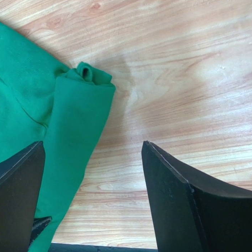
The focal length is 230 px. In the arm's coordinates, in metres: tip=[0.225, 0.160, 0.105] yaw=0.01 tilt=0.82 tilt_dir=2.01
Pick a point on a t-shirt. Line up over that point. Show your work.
T-shirt: at (1, 101)
Going straight down, the gripper lands at: (131, 125)
Error right in the picture ≈ -0.151 m
Error up in the picture ≈ 0.024 m
Picture right, in the arm's axes = (cos(yaw), sin(yaw)) = (cos(0.01), sin(0.01)) = (1.000, 0.010)
Picture up, in the arm's axes = (-sin(yaw), cos(yaw)) = (-0.010, 1.000)
Move = error right · picture right + error up · picture up = -0.151 · (1.000, 0.010) + 0.024 · (-0.010, 1.000) = (-0.151, 0.022) m
New position = tip + move = (0.225, 0.160) + (-0.151, 0.022) = (0.074, 0.182) m
Distance to move = √((-0.151)² + 0.022²) = 0.153 m
Already lined up (within 0.02 m)? 0.153 ≥ 0.02, so no
